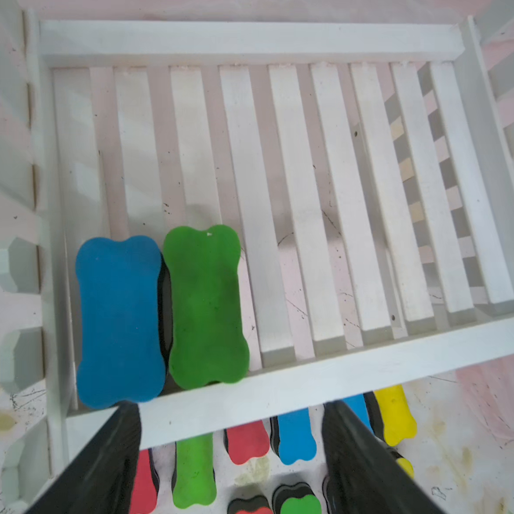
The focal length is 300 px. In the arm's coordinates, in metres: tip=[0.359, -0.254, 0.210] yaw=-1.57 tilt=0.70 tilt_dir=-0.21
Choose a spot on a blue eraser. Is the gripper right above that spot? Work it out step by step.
Blue eraser: pixel (121, 371)
Where the gripper would land: (214, 385)
Gap right in the picture ≈ -0.042 m
Gap up in the picture ≈ 0.009 m
Picture right, in the arm's axes = (cos(yaw), sin(yaw)) = (cos(-1.57), sin(-1.57)) = (0.001, -1.000)
Picture up, in the arm's axes = (-sin(yaw), cos(yaw)) = (1.000, 0.001)
Move = gap right × picture right + gap up × picture up = -0.042 × (0.001, -1.000) + 0.009 × (1.000, 0.001) = (0.009, 0.042) m
Target = tip + move = (0.359, -0.254) + (0.009, 0.042) = (0.368, -0.212) m
Distance to move = √(0.009² + 0.042²) = 0.043 m
Lined up (within 0.02 m)? 0.043 ≥ 0.02, so no
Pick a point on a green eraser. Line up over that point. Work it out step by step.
Green eraser: pixel (209, 354)
Where the gripper would land: (214, 385)
Gap right in the picture ≈ -0.003 m
Gap up in the picture ≈ 0.015 m
Picture right, in the arm's axes = (cos(yaw), sin(yaw)) = (cos(-1.57), sin(-1.57)) = (0.001, -1.000)
Picture up, in the arm's axes = (-sin(yaw), cos(yaw)) = (1.000, 0.001)
Move = gap right × picture right + gap up × picture up = -0.003 × (0.001, -1.000) + 0.015 × (1.000, 0.001) = (0.015, 0.003) m
Target = tip + move = (0.359, -0.254) + (0.015, 0.003) = (0.374, -0.251) m
Distance to move = √(0.015² + 0.003²) = 0.015 m
Lined up before moving (within 0.02 m)? 0.015 < 0.02, so yes
